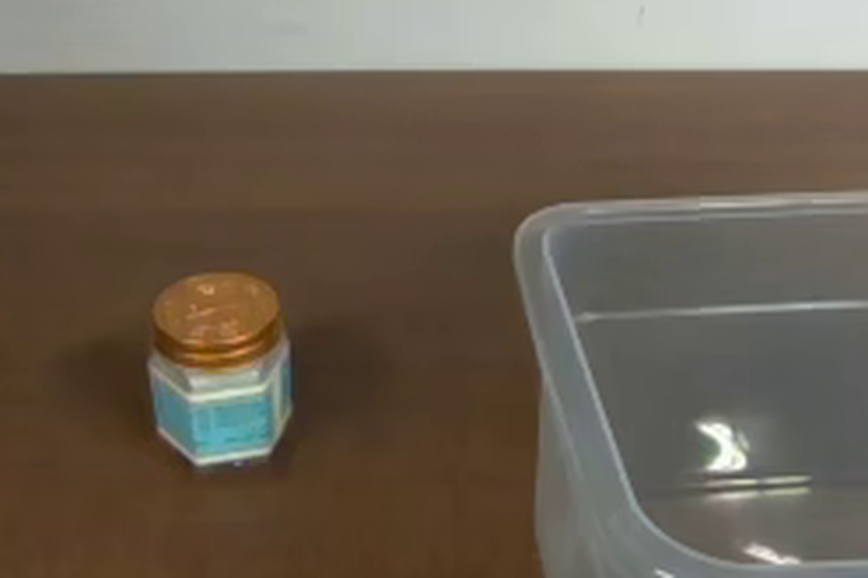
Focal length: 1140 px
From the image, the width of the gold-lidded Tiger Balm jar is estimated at 41 mm.
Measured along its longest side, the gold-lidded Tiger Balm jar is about 59 mm.
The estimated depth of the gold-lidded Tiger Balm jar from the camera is 340 mm.
